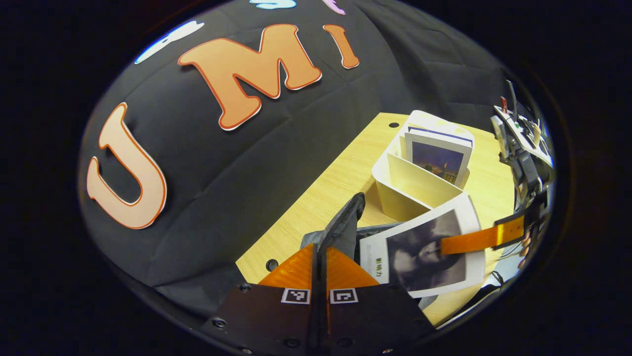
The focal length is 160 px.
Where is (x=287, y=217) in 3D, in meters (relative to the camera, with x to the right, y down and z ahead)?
(-0.107, 0.160, 0.592)

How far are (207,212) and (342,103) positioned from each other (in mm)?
666

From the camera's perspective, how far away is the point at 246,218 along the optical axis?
1.553 feet

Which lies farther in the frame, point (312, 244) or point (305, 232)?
point (305, 232)

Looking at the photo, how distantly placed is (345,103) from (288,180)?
0.441m

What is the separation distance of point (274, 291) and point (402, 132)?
0.503 m

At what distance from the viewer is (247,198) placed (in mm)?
447

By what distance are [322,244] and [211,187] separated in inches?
13.93

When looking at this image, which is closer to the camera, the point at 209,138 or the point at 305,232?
the point at 209,138

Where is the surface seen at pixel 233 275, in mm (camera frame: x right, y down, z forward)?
(-362, 476, 514)

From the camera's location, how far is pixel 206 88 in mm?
223

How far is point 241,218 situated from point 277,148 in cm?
28.0

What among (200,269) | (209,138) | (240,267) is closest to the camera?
(209,138)

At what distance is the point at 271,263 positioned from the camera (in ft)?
1.554

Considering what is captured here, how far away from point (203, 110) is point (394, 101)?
99.3 cm

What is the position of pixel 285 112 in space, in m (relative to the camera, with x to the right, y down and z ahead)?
(-0.085, -0.227, 0.416)

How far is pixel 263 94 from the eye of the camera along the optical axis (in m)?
0.336

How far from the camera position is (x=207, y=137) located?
0.287 meters

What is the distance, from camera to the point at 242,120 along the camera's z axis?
33.3cm

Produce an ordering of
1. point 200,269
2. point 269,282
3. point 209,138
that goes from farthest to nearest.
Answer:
point 200,269, point 209,138, point 269,282

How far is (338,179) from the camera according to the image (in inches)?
24.71

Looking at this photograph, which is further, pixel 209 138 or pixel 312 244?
pixel 209 138

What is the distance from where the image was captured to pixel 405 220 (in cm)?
37.7
